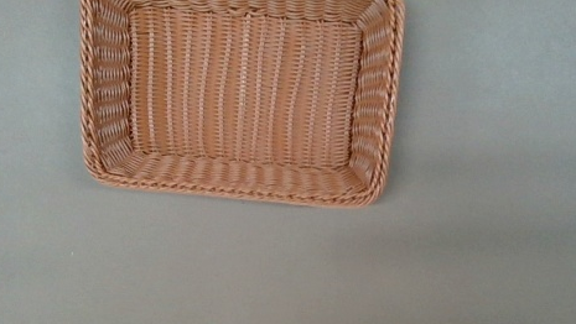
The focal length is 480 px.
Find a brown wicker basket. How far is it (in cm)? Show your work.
Pixel: (240, 82)
Endpoints: (82, 67), (395, 96)
Apparent size = sqrt((395 - 82)**2 + (96 - 67)**2) = 314 px
True size ~ 34.2 cm
Depth = focal length * true size / apparent size = 480 * 34.2 / 314 = 52.3 cm
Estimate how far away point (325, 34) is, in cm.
56.4
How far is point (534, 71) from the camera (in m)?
0.57
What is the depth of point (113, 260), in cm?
63.1
